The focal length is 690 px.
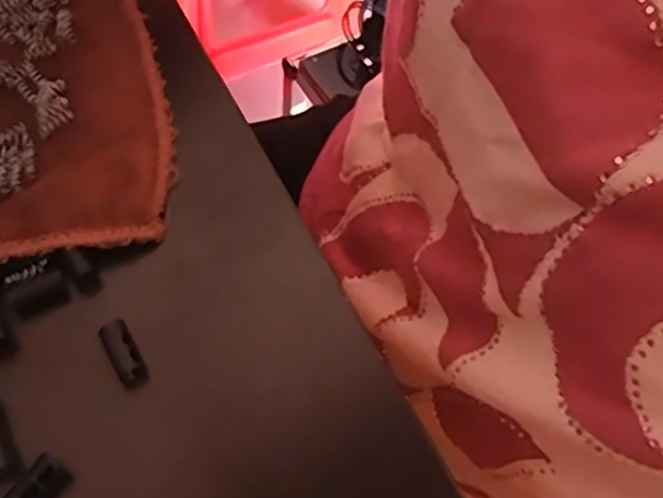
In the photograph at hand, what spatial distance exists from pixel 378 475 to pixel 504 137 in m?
0.24

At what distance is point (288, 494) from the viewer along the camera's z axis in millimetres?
377

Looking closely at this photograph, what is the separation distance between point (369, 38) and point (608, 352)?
743 mm

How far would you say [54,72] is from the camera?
0.27 metres

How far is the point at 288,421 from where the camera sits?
39.5 centimetres

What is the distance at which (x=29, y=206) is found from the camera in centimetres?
23.3

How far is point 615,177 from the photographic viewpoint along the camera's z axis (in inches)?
6.98

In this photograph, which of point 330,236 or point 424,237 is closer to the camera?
point 424,237

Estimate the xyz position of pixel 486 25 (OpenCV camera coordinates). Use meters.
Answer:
(0.046, -0.067, 0.209)

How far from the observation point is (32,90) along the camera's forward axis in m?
0.26

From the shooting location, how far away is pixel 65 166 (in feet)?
0.81

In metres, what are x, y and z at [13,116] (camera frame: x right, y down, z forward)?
(-0.120, -0.050, 0.253)

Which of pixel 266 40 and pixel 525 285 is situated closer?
pixel 525 285

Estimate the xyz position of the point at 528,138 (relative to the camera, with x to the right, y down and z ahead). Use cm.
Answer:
(5.6, -3.1, 20.1)

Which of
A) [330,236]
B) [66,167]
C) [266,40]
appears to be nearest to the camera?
[66,167]

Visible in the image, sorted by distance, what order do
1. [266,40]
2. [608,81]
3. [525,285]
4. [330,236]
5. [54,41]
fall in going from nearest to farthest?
[608,81] → [525,285] → [54,41] → [330,236] → [266,40]

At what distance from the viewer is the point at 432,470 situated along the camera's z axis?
0.39 metres

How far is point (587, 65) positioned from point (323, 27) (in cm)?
100.1

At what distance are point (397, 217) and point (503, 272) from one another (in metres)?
0.09

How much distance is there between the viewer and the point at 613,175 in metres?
0.18

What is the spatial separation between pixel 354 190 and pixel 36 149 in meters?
0.17

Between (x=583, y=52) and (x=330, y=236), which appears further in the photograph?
(x=330, y=236)
